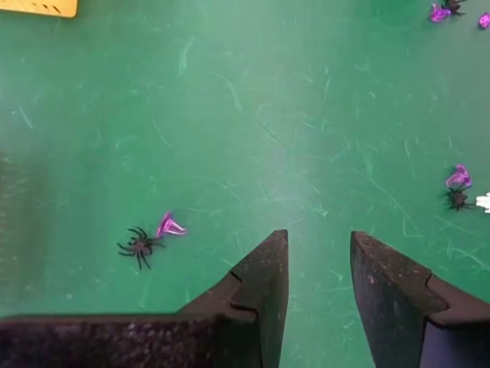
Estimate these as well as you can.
- Which half of a mirrored copy of this photo contains the spider located at (139, 249), left or right?
- Right.
- Which of the spider located at (139, 249) or the purple trinket located at (486, 18) survives longer if the picture is cropped upward from its bottom?
- The purple trinket.
- Would choosing the spider located at (139, 249) be an error if the request was for whichever of the spider located at (139, 249) and the purple trinket located at (486, 18) is further right in the image?
- Yes.
- In the camera's view, which direction should the gripper travel to get farther from the purple trinket located at (486, 18), right or left?
- Left.
